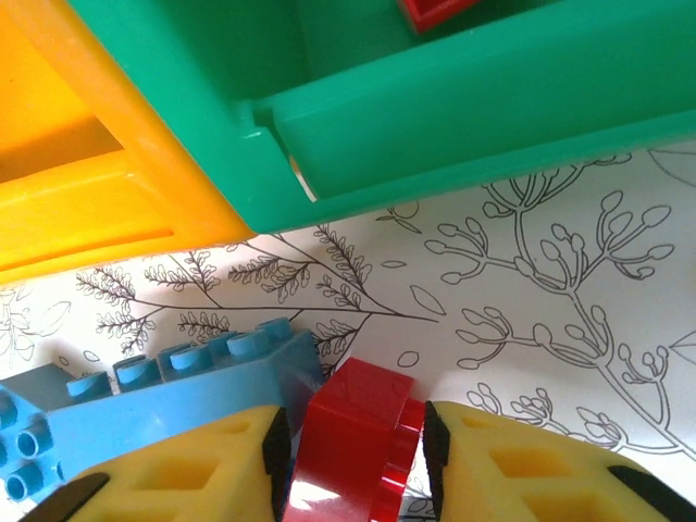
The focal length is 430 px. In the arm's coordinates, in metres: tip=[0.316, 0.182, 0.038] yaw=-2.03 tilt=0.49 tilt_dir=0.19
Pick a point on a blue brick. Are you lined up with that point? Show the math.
Blue brick: at (164, 397)
Where the gripper would land: (356, 422)
Error right in the image ≈ -0.047 m
Error up in the image ≈ 0.002 m
Image right, in the arm's axes = (cos(yaw), sin(yaw)) = (cos(-2.03), sin(-2.03)) = (-0.443, -0.896)
Image up, in the arm's axes = (-sin(yaw), cos(yaw)) = (0.896, -0.443)
Move = error right × image right + error up × image up = -0.047 × (-0.443, -0.896) + 0.002 × (0.896, -0.443) = (0.023, 0.041) m
Goal = tip + move = (0.316, 0.182) + (0.023, 0.041) = (0.339, 0.223) m
Distance to move = √(0.023² + 0.041²) = 0.047 m
Lined up (within 0.02 m)? 0.047 ≥ 0.02, so no
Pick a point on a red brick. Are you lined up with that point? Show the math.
Red brick: at (350, 430)
Where the gripper would land: (356, 422)
Error right in the image ≈ 0.000 m
Error up in the image ≈ 0.000 m
Image right, in the arm's axes = (cos(yaw), sin(yaw)) = (cos(-2.03), sin(-2.03)) = (-0.443, -0.896)
Image up, in the arm's axes = (-sin(yaw), cos(yaw)) = (0.896, -0.443)
Move = error right × image right + error up × image up = 0.000 × (-0.443, -0.896) + 0.000 × (0.896, -0.443) = (0.000, 0.000) m
Goal = tip + move = (0.316, 0.182) + (0.000, 0.000) = (0.316, 0.182) m
Distance to move = √(0.000² + 0.000²) = 0.000 m
Lined up (within 0.02 m)? 0.000 < 0.02, so yes
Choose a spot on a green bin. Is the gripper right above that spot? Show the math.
Green bin: at (457, 98)
Where the gripper would land: (356, 422)
Error right in the image ≈ 0.023 m
Error up in the image ≈ 0.063 m
Image right, in the arm's axes = (cos(yaw), sin(yaw)) = (cos(-2.03), sin(-2.03)) = (-0.443, -0.896)
Image up, in the arm's axes = (-sin(yaw), cos(yaw)) = (0.896, -0.443)
Move = error right × image right + error up × image up = 0.023 × (-0.443, -0.896) + 0.063 × (0.896, -0.443) = (0.046, -0.049) m
Goal = tip + move = (0.316, 0.182) + (0.046, -0.049) = (0.362, 0.133) m
Distance to move = √(0.046² + (-0.049)²) = 0.067 m
Lined up (within 0.02 m)? 0.067 ≥ 0.02, so no
